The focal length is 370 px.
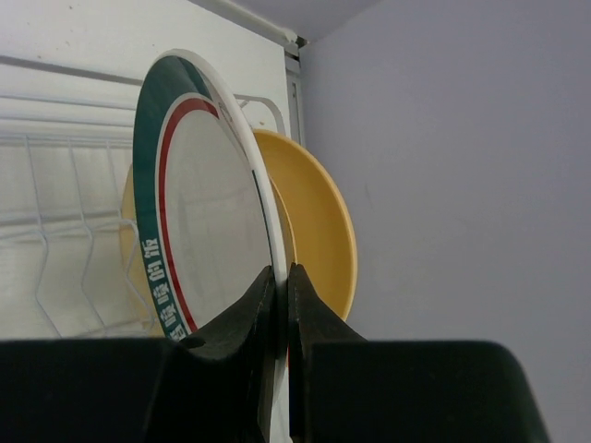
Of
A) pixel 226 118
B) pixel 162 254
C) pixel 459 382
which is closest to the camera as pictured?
pixel 459 382

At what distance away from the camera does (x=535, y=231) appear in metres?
0.373

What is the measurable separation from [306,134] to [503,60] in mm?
283

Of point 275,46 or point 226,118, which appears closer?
point 226,118

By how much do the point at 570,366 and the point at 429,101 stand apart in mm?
322

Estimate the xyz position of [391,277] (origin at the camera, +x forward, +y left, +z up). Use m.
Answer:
(0.483, -0.125, -0.070)

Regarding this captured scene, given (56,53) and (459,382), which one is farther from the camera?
(56,53)

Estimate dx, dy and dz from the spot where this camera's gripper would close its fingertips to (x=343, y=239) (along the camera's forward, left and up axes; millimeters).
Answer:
(104, -37, 9)

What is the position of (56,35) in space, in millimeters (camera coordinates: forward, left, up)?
(319, 213, 167)

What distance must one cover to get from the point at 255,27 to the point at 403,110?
0.779 feet

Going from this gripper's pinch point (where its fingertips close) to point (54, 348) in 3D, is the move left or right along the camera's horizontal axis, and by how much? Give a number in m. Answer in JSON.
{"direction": "left", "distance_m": 0.018}

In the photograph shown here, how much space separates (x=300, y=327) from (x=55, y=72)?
0.350 meters

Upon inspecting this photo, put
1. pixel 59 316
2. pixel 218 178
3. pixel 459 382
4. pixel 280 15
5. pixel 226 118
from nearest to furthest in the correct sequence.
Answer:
1. pixel 459 382
2. pixel 226 118
3. pixel 218 178
4. pixel 59 316
5. pixel 280 15

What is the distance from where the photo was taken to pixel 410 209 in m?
0.465

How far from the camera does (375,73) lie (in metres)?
0.497

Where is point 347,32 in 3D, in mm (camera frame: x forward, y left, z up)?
(527, -73, 279)

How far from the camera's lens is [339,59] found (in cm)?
53.7

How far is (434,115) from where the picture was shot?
443 mm

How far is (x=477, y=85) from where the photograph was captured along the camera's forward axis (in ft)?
1.340

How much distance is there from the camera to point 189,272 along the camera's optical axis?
0.248m

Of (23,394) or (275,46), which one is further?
(275,46)

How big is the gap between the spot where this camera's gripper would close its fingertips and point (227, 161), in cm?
6.9

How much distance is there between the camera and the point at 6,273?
27.2 centimetres

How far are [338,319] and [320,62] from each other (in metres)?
0.546

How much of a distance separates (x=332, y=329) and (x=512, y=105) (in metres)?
0.404

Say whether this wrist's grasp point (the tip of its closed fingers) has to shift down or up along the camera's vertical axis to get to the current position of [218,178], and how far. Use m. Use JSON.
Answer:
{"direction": "up", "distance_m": 0.044}

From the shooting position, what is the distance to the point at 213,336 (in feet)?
0.254
